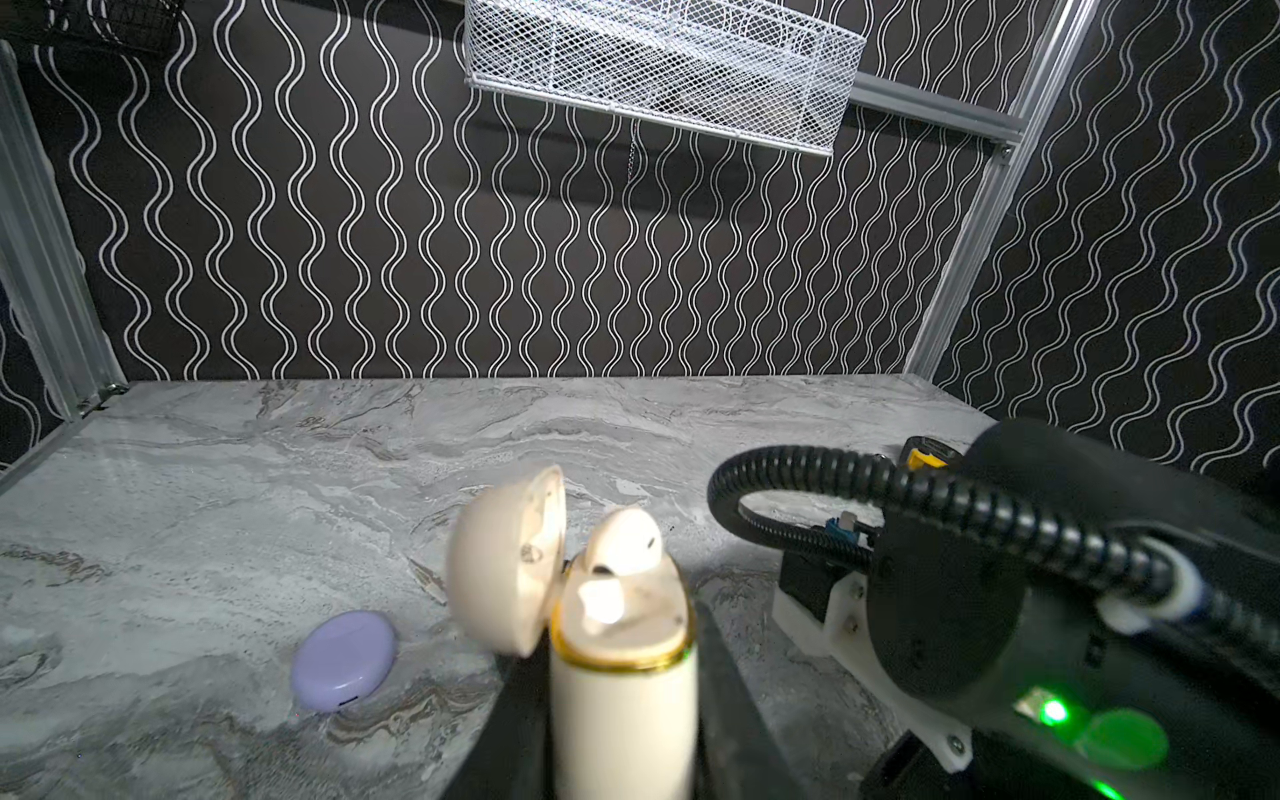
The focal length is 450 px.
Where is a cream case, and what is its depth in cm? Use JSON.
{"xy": [624, 662], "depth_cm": 5.9}
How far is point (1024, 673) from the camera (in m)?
0.088
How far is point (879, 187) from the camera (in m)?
0.722
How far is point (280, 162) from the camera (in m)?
0.463
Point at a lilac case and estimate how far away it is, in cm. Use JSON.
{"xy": [344, 657], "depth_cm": 25.1}
